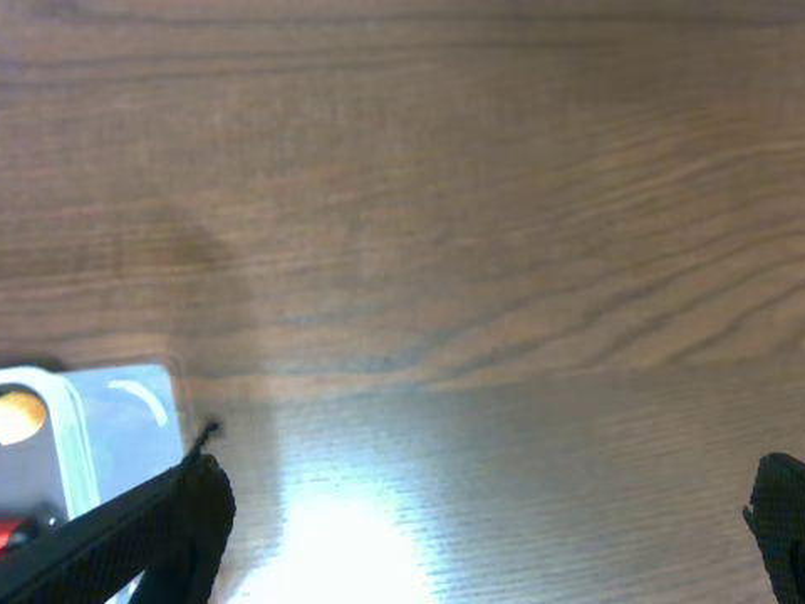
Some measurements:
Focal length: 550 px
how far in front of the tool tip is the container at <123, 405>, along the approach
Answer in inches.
7 inches

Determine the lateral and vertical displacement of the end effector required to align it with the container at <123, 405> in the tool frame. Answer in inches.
Left by 8 inches; down by 5 inches

